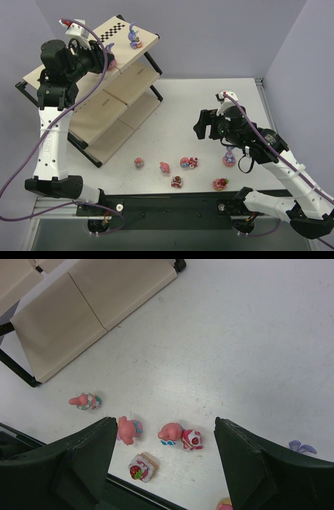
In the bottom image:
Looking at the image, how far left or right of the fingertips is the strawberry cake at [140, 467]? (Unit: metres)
0.046 metres left
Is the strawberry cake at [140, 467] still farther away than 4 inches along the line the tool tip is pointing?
no
